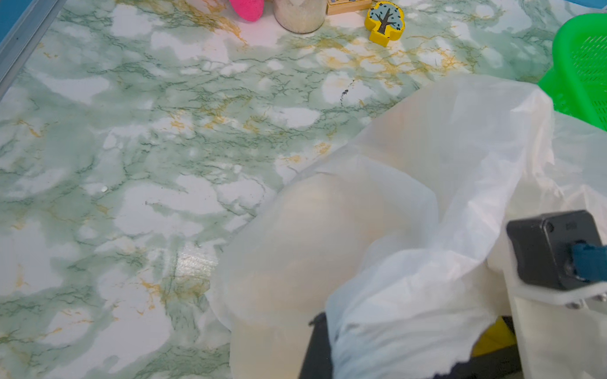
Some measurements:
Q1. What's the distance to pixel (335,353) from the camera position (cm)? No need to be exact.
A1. 8

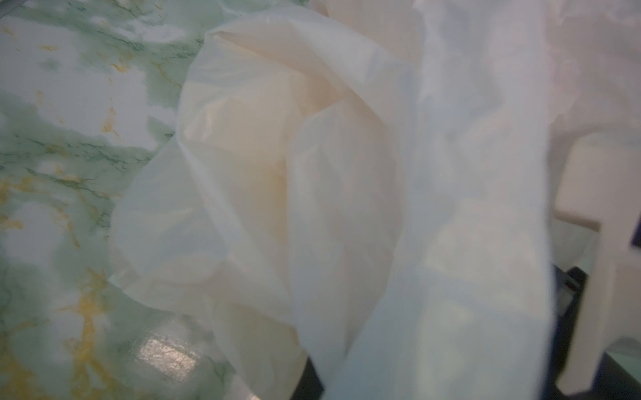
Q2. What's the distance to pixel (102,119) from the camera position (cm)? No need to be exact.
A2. 15

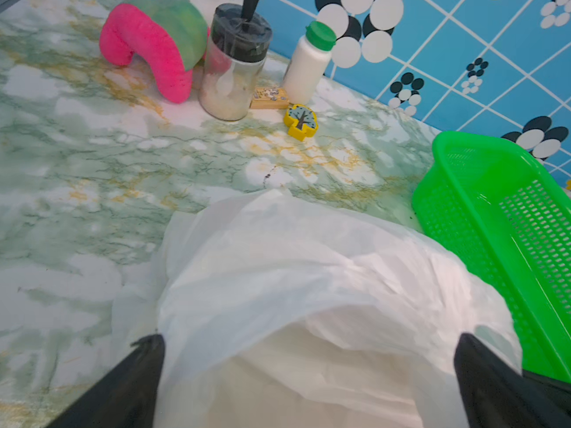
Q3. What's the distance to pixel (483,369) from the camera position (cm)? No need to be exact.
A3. 8

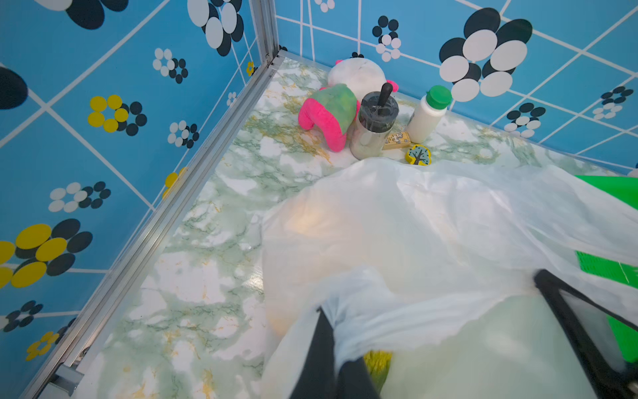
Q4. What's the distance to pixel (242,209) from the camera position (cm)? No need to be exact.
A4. 38

